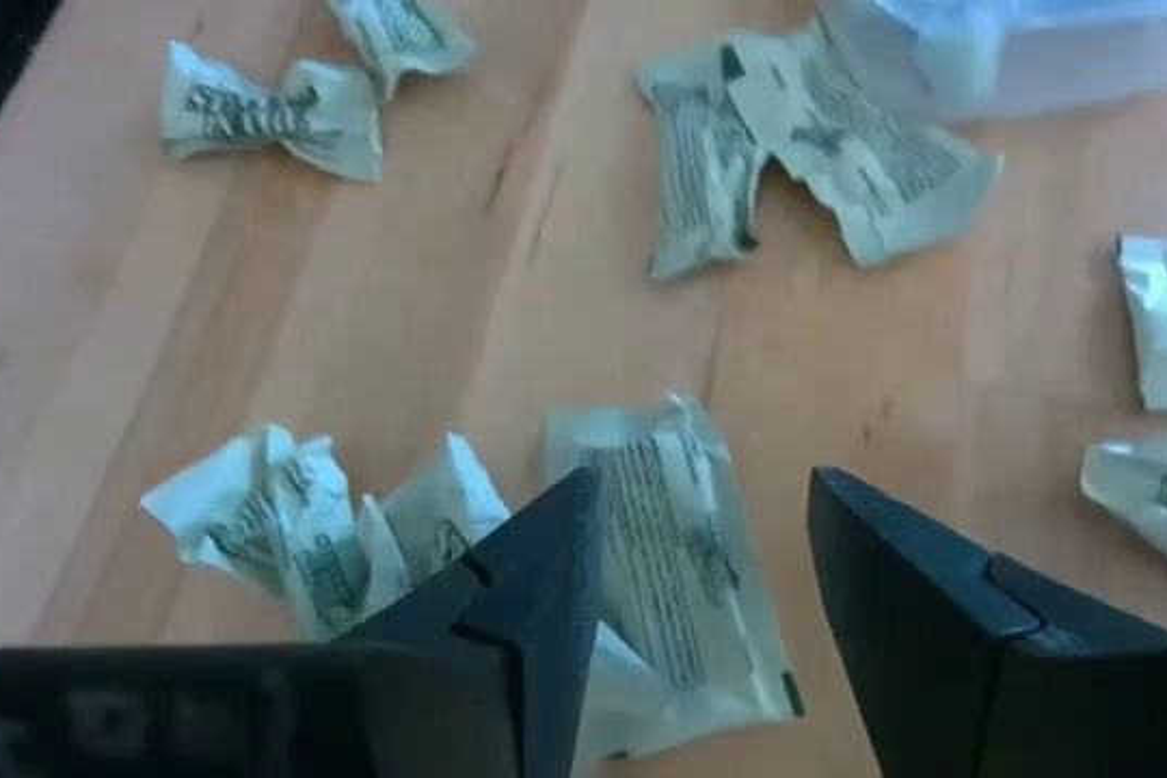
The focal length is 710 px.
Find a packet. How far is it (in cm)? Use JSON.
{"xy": [223, 115], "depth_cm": 15.3}
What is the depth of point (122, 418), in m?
0.144
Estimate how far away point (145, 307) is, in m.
0.152
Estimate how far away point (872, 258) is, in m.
0.134
